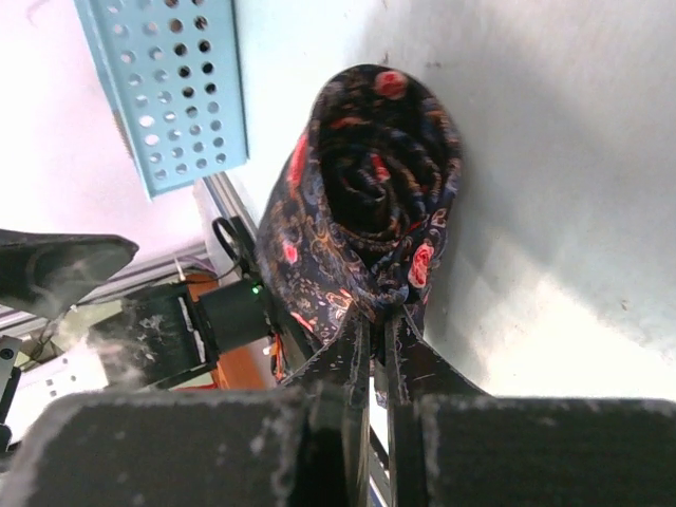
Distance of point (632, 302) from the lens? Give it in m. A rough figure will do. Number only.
0.11
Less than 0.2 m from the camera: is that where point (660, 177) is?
yes
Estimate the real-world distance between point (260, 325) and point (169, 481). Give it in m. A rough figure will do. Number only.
0.42
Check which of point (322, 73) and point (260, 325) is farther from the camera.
point (260, 325)
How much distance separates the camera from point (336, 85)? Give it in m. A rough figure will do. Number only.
0.15
